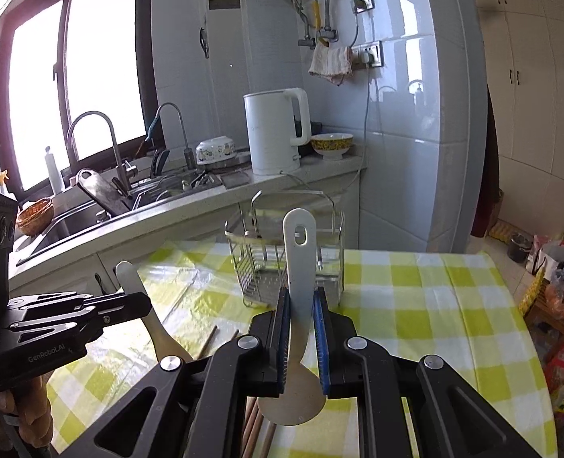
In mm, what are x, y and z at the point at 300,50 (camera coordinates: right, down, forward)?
(67, -809, 906)

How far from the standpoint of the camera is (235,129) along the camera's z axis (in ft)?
3.32

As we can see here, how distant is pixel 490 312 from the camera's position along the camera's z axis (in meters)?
0.29

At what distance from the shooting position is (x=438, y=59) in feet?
1.38

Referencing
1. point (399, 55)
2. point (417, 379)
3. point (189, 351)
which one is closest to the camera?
point (417, 379)

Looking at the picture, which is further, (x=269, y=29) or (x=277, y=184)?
(x=269, y=29)

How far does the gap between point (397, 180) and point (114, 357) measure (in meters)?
0.85

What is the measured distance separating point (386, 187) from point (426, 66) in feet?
1.38

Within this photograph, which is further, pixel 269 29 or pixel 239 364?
pixel 269 29

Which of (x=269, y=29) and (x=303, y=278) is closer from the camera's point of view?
(x=303, y=278)

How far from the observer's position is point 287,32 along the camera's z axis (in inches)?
33.43

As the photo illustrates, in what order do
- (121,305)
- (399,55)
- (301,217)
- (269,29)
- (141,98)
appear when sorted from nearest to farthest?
(301,217) < (121,305) < (399,55) < (269,29) < (141,98)

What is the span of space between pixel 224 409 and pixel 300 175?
28.07 inches

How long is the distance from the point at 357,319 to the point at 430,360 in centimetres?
30.8

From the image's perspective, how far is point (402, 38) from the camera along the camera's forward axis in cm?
47.4

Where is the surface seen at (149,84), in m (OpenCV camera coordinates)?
(-0.657, -0.704, 0.935)

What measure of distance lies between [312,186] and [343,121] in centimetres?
30.4

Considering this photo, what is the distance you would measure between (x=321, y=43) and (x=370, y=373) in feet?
3.31

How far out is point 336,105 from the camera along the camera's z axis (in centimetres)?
84.3

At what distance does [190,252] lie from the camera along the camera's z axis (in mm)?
572

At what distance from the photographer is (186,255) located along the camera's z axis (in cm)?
56.0

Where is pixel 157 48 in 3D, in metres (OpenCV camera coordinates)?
(-0.586, -0.826, 0.801)

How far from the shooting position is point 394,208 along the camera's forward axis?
2.497 feet
